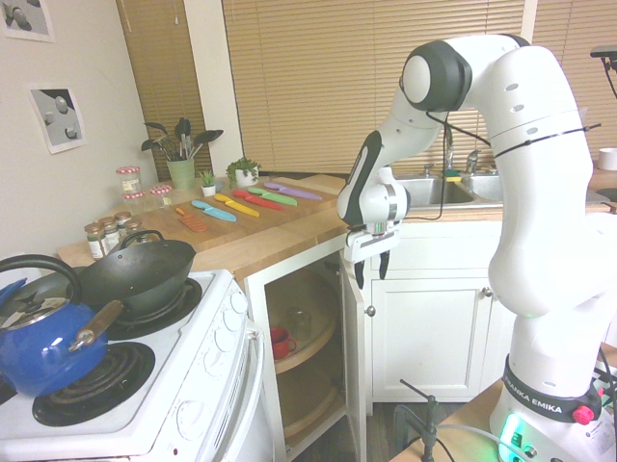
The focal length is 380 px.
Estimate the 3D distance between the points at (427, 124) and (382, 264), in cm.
51.8
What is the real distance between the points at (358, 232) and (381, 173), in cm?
17.3
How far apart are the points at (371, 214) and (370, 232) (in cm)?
14.8
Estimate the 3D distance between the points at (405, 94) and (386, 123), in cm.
8.1
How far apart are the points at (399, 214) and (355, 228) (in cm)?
14.3
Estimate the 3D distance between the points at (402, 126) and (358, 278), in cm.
50.3
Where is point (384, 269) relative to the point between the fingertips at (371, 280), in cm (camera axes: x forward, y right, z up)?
0.4, 3.8, 3.1
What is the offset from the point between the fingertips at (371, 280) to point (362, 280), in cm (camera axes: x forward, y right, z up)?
-4.3, -3.5, 0.6
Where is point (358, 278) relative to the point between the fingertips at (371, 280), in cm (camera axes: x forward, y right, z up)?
-3.2, -4.5, 1.0
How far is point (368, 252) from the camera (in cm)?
106.4
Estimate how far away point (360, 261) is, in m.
1.064
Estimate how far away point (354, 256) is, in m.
1.033
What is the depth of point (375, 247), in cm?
107.5
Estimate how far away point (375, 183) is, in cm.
97.9
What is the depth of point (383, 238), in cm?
108.4
